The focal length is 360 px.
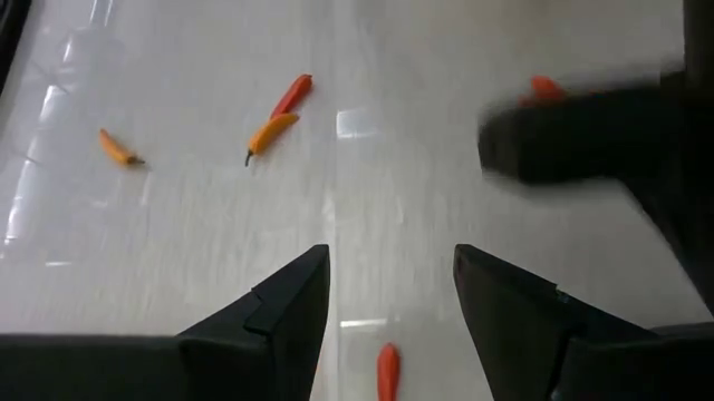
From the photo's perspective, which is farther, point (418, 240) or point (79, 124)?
point (79, 124)

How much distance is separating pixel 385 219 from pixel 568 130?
20.6 cm

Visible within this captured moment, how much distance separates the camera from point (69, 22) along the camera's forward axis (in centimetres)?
41.7

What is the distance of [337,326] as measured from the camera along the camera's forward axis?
0.267 metres

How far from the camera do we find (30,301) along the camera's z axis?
306 millimetres

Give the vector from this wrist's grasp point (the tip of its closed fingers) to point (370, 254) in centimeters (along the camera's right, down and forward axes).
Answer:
(-0.2, 2.0, 17.1)

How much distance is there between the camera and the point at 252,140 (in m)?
0.316

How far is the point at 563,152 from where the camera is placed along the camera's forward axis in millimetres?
87

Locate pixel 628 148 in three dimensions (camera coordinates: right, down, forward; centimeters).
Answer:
(6.4, -1.3, 8.5)

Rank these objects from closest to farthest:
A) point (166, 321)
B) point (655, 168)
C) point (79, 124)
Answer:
point (655, 168) → point (166, 321) → point (79, 124)

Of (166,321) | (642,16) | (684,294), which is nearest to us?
(684,294)

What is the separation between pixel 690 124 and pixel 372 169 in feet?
0.760

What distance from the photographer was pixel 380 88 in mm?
329

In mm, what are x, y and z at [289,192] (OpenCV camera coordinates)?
(-60, -10, 308)

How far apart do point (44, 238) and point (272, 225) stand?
216 millimetres

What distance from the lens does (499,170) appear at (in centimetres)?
11.1

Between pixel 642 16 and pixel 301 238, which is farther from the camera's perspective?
pixel 642 16

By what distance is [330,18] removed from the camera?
0.365 meters

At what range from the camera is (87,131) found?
0.359 meters

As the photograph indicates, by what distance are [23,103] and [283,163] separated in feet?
1.014

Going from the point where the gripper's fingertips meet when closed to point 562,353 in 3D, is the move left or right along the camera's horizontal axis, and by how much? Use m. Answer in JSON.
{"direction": "right", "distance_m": 0.023}

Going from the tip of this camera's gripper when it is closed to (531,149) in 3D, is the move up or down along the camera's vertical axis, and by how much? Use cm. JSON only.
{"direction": "up", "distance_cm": 3.3}

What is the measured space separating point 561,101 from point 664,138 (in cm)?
2.4

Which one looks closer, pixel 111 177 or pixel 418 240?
pixel 418 240

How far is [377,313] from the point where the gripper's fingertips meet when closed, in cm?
16.8

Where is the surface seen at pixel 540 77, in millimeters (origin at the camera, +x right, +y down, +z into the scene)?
(150, -106, 299)

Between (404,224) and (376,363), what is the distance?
10.4cm
